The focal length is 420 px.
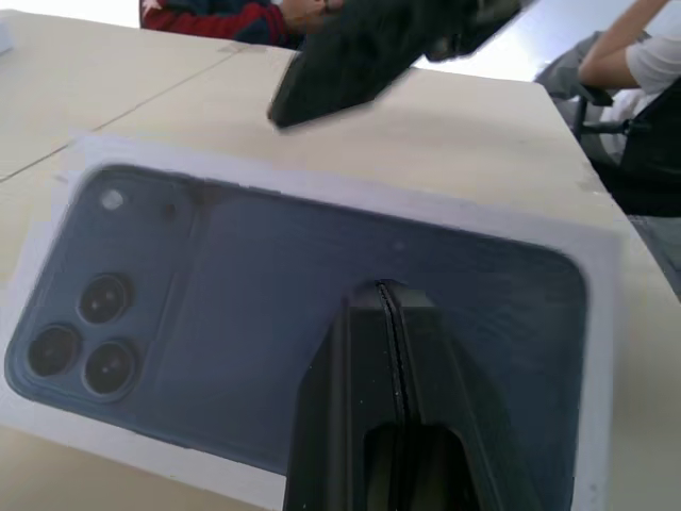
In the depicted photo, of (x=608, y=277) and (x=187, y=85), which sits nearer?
(x=608, y=277)

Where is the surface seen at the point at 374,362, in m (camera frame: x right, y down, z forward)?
(0.005, 0.017, 0.066)

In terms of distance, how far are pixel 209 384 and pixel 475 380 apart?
0.072 metres

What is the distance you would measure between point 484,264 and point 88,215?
0.116 m

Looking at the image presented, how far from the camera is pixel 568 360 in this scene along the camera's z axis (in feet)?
0.338

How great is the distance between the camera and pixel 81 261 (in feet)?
0.402

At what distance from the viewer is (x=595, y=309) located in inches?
4.15

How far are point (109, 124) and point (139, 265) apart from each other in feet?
0.933

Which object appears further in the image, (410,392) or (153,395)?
(153,395)

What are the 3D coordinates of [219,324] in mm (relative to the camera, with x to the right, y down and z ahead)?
(-33, 18, 114)

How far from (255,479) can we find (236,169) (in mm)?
84

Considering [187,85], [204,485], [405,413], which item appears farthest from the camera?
[187,85]

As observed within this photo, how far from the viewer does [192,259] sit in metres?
0.120

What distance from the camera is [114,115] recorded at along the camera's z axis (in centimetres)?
35.9

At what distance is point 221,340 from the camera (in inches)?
4.43

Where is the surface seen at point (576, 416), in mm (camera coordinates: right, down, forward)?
(56, 38, 99)

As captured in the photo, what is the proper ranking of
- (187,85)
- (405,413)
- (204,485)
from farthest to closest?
1. (187,85)
2. (204,485)
3. (405,413)

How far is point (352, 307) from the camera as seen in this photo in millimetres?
79

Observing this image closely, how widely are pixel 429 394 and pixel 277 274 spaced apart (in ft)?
0.212

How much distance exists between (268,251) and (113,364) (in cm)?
5.2

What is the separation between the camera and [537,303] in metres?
0.106

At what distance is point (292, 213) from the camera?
4.71 inches

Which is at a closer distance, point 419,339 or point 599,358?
point 419,339
